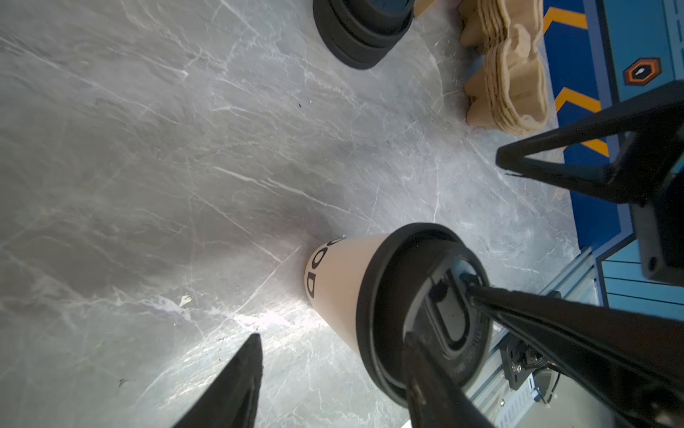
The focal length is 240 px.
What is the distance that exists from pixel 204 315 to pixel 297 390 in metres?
0.099

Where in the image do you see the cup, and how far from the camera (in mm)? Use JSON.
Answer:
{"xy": [333, 282], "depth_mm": 155}

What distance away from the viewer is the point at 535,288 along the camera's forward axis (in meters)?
0.415

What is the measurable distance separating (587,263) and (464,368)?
2.155 ft

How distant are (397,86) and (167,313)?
29.8 centimetres

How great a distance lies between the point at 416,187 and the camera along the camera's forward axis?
28.7 cm

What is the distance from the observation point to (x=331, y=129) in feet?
0.767

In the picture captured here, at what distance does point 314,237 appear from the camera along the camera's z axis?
0.719 ft

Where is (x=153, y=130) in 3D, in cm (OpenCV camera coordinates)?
(-12.4, -5.1, 16.5)

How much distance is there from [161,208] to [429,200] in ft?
0.887

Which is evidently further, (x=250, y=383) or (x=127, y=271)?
(x=127, y=271)

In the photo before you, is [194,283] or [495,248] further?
[495,248]

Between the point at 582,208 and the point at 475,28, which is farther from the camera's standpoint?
the point at 582,208

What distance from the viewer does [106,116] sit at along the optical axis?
0.154m

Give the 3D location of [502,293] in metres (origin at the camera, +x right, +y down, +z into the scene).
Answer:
(0.078, 0.036, 0.110)

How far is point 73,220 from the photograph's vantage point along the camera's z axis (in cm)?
14.4

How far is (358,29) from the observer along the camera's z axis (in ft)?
0.682

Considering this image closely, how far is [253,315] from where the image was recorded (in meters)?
0.190
